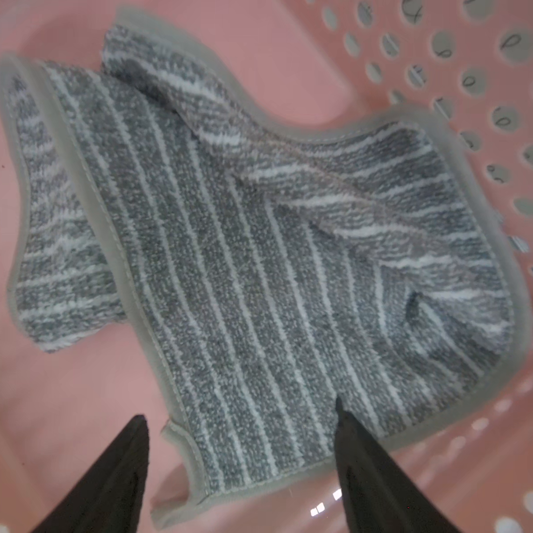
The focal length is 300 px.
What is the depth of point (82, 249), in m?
0.122
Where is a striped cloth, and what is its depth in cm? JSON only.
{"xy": [316, 276], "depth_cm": 12.8}
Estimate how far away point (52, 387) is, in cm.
14.4
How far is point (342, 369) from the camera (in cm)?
13.3
